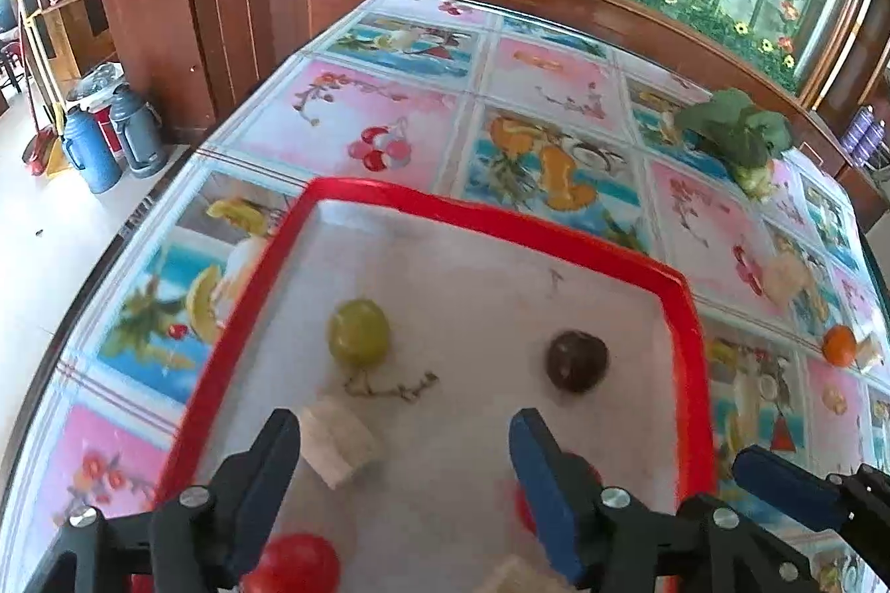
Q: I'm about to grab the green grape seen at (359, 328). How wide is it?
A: ~0.9 in
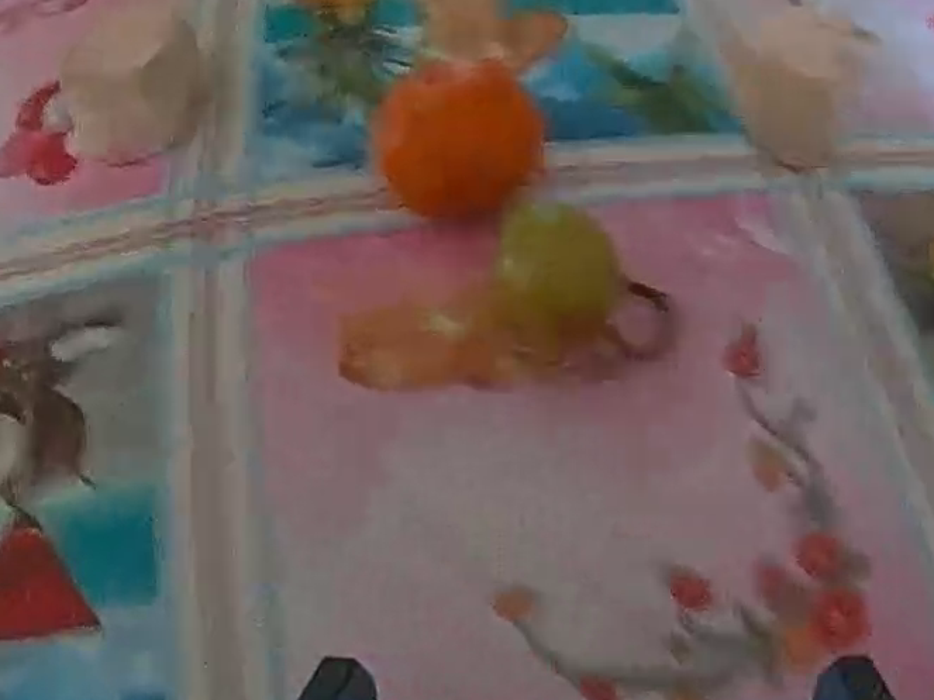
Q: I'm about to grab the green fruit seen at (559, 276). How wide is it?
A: ~1.0 in
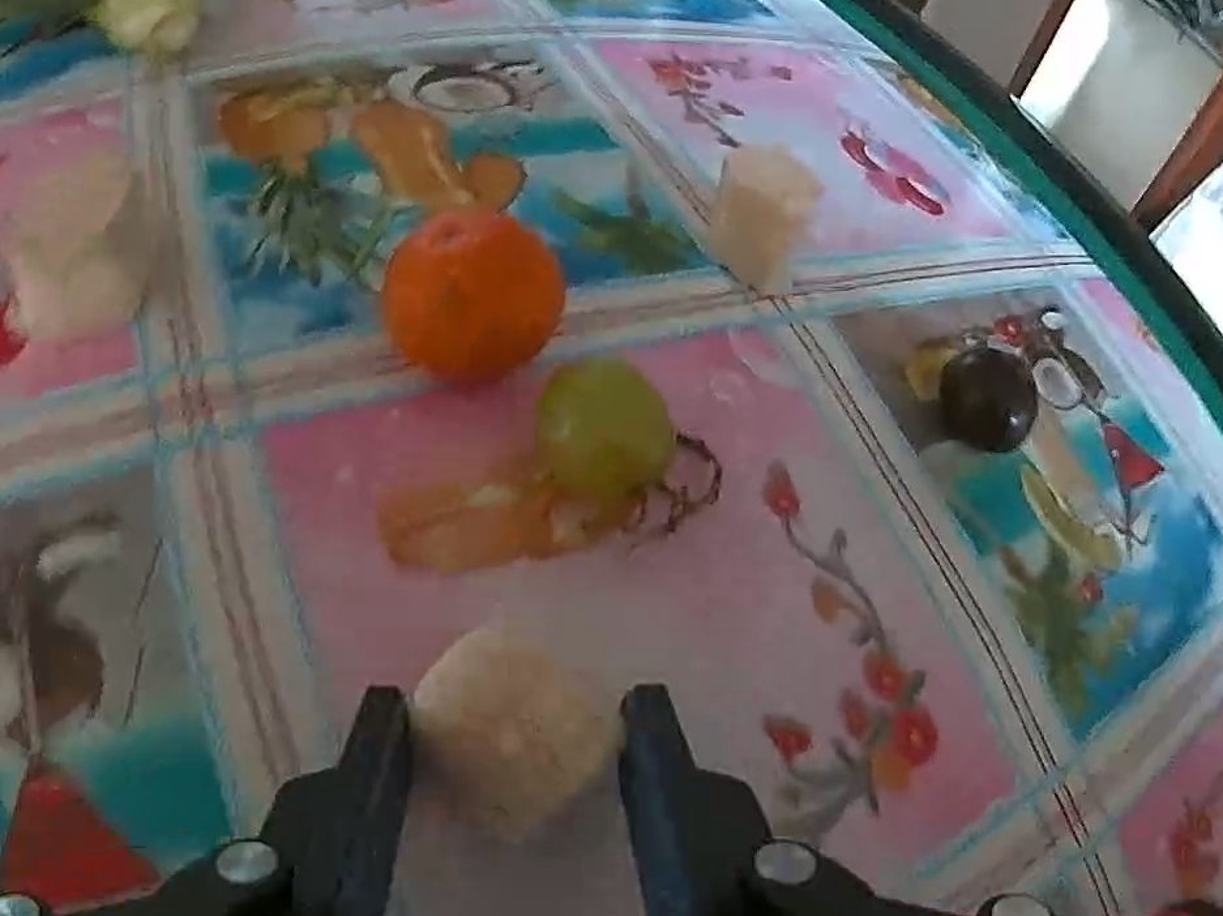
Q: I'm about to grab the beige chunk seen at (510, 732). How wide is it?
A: ~1.1 in
